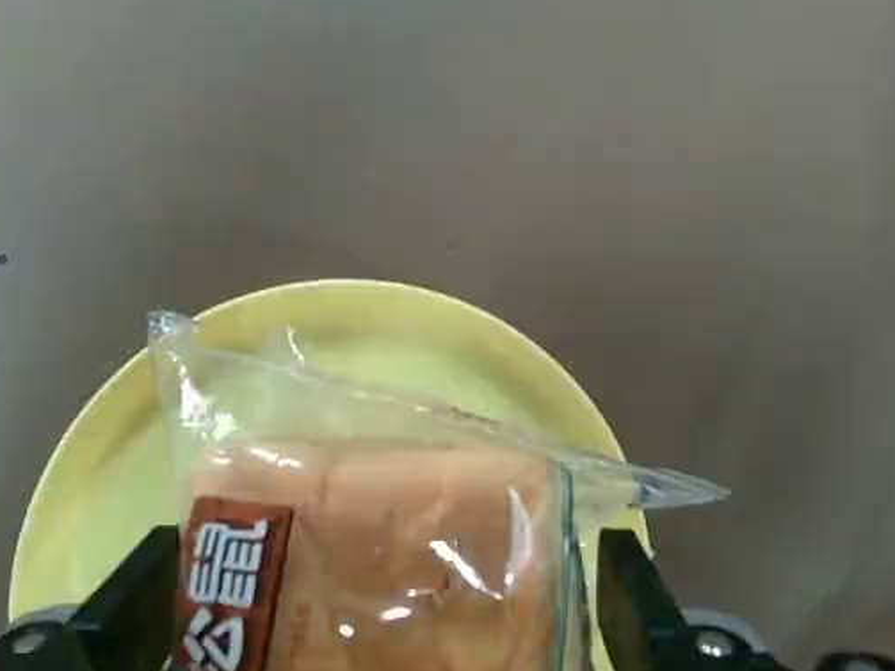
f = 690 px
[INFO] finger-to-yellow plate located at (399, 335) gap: 7.6 centimetres
